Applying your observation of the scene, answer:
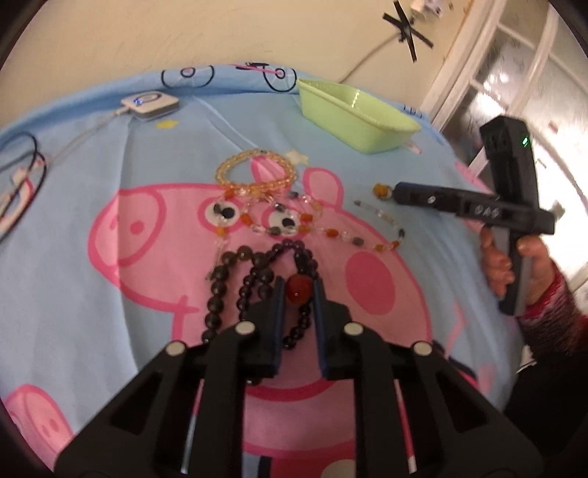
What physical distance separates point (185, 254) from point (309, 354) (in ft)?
0.30

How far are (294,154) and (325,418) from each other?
8.81 inches

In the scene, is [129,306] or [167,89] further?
[167,89]

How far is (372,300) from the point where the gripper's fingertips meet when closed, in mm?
53

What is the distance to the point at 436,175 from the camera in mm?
328

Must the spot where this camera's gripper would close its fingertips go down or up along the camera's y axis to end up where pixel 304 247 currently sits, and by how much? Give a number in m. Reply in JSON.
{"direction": "up", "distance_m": 0.026}

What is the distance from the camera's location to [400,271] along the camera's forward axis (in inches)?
6.51

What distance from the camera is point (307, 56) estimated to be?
334 mm

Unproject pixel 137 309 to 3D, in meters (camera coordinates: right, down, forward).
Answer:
(-0.086, 0.040, 0.095)

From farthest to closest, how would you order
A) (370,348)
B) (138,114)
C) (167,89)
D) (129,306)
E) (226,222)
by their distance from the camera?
1. (167,89)
2. (138,114)
3. (226,222)
4. (129,306)
5. (370,348)

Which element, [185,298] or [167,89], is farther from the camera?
[167,89]

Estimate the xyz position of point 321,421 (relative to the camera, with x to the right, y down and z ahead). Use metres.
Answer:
(0.012, 0.097, 0.087)

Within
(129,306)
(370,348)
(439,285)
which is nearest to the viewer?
(370,348)

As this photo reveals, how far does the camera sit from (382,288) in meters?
0.15

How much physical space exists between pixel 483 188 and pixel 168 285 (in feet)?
2.04

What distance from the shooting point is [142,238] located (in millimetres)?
121

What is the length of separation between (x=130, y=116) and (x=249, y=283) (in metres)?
0.26

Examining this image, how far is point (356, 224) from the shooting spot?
0.18m

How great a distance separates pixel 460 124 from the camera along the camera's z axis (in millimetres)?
547

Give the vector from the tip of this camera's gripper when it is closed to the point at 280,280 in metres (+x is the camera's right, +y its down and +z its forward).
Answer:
(-0.008, -0.011, -0.018)

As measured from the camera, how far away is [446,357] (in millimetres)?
125

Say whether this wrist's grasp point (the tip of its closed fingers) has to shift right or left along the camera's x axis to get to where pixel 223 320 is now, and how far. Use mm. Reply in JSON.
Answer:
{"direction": "left", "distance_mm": 38}

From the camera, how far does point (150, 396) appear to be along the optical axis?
4.5 cm

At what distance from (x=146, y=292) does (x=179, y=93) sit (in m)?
0.29

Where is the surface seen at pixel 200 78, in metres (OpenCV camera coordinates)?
(-0.141, -0.226, 0.252)

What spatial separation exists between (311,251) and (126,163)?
178mm

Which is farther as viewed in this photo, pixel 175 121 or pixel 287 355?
pixel 175 121
